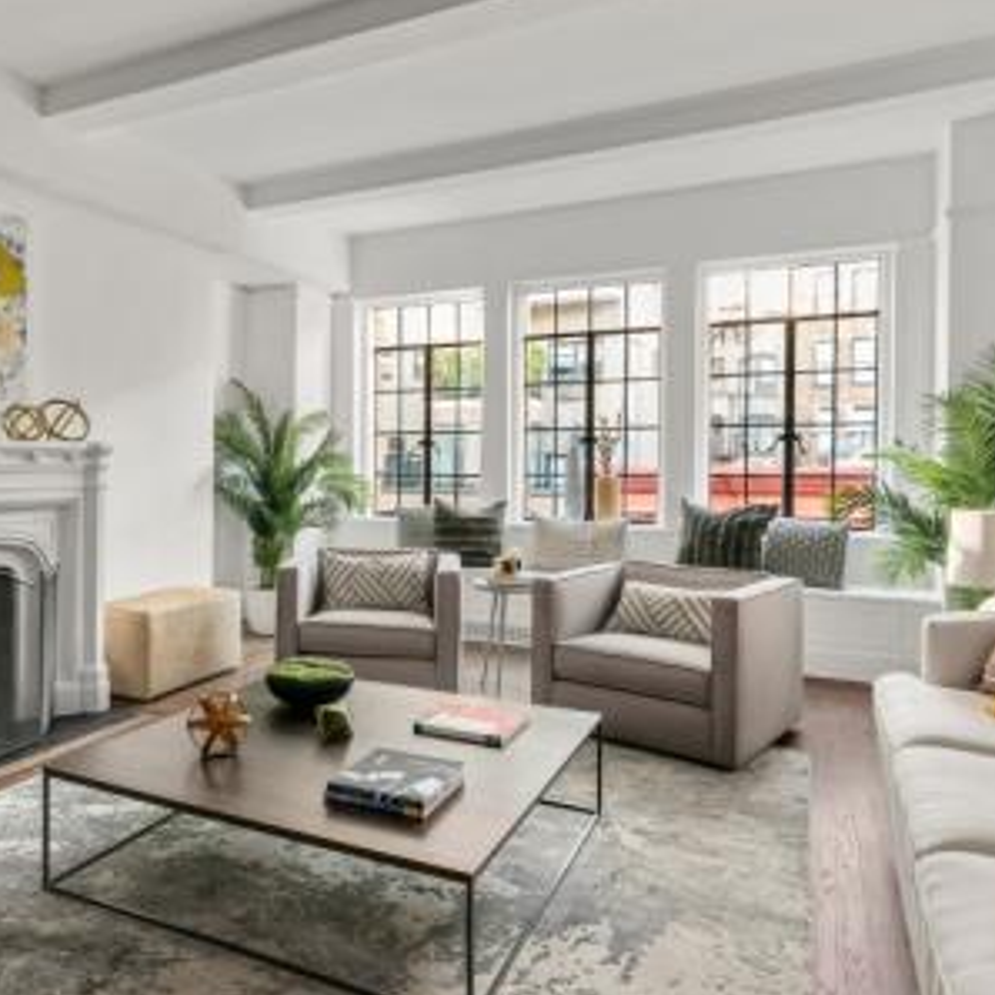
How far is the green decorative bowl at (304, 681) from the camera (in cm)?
269.9
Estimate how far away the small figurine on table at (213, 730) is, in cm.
237.7
